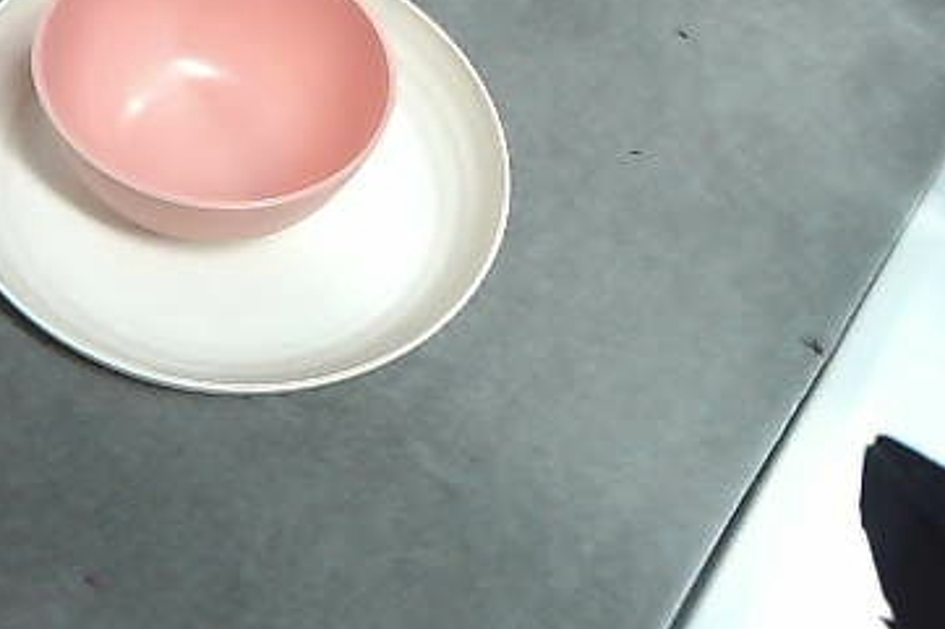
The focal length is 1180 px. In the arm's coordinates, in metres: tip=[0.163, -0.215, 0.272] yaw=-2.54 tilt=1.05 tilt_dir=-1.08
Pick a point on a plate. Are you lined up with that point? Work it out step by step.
Plate: pixel (228, 311)
Going straight down, the gripper lands: below the picture
Gap right in the picture ≈ -0.024 m
Gap up in the picture ≈ 0.170 m
Picture right, in the arm's axes = (cos(yaw), sin(yaw)) = (cos(-2.54), sin(-2.54)) = (-0.824, -0.566)
Picture up, in the arm's axes = (-sin(yaw), cos(yaw)) = (0.566, -0.824)
Move = gap right * picture right + gap up * picture up = -0.024 * (-0.824, -0.566) + 0.170 * (0.566, -0.824) = (0.116, -0.126) m
New position = tip + move = (0.163, -0.215) + (0.116, -0.126) = (0.279, -0.341) m
Length of the move = sqrt(0.116^2 + (-0.126)^2) = 0.171 m
Lined up (within 0.02 m)? 0.171 >= 0.02, so no
